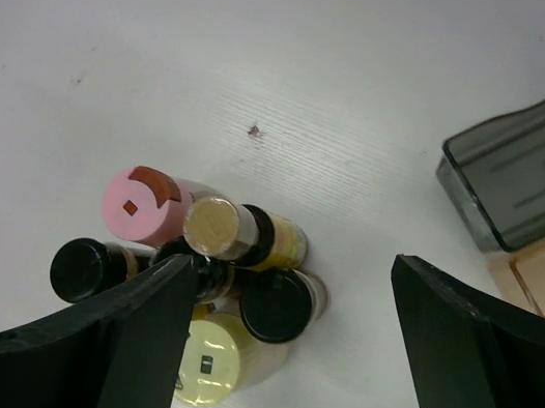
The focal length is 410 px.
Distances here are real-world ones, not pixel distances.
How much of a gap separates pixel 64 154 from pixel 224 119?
161 millimetres

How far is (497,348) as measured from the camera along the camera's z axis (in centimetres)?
6.9

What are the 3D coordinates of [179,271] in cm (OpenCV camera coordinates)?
(-2.9, 2.2, 13.1)

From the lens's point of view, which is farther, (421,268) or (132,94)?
(132,94)

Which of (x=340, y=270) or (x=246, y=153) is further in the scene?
(x=246, y=153)

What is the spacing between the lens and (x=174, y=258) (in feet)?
0.448

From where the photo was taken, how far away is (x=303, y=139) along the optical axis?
13.53 inches

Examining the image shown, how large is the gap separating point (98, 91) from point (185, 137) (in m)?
0.107

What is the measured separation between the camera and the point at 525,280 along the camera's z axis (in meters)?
0.284

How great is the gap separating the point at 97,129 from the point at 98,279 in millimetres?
194

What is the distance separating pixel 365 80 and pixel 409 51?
0.144 ft

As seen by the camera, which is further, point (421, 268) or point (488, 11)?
point (488, 11)

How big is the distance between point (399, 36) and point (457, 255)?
0.188m

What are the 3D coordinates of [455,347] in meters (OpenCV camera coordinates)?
(0.041, 0.032, 0.088)

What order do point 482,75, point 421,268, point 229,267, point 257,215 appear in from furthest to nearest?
point 482,75 > point 229,267 > point 257,215 > point 421,268

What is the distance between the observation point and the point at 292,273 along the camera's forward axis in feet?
0.733

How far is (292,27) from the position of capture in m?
0.365

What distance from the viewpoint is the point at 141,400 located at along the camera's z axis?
0.100m

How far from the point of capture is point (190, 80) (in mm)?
379

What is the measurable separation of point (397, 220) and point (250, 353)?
0.511ft

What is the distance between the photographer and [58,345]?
2.70 inches

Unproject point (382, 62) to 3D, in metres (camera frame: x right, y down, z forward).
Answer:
(0.093, -0.119, 0.339)

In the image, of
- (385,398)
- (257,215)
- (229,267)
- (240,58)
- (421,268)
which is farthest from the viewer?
(240,58)
